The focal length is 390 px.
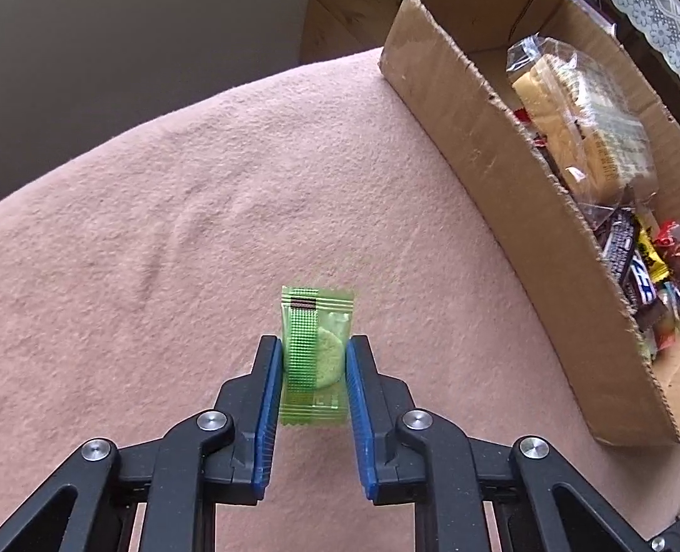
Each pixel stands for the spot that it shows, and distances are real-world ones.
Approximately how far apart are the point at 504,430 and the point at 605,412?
0.184ft

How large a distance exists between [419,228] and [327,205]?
0.146 ft

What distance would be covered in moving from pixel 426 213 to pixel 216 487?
15.1 centimetres

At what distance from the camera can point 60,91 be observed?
0.458m

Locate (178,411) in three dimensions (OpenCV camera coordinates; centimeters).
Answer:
(-6.1, 5.4, 13.4)

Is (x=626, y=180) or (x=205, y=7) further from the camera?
(x=205, y=7)

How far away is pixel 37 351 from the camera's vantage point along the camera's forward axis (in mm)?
124

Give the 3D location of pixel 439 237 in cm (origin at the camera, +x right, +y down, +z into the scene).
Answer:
(4.8, -1.8, 17.8)

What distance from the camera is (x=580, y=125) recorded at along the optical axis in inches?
5.60

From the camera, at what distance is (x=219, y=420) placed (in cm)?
7.8

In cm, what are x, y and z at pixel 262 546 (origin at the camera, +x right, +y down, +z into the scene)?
(-2.9, 11.0, 12.6)

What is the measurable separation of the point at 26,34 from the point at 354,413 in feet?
2.035

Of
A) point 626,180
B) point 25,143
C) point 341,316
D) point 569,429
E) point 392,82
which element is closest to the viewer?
point 341,316

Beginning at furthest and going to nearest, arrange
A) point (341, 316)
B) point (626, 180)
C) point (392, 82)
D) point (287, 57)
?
point (287, 57) → point (392, 82) → point (626, 180) → point (341, 316)

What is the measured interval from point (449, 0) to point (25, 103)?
0.643 metres

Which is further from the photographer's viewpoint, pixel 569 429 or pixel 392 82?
pixel 392 82

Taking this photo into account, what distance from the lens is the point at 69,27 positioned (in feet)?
1.211

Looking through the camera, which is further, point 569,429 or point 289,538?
point 569,429

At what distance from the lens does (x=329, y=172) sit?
0.175 meters

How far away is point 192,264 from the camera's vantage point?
150mm

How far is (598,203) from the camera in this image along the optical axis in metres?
0.148

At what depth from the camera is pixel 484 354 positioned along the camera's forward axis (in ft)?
0.549

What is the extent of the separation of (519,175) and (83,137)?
2.476 feet
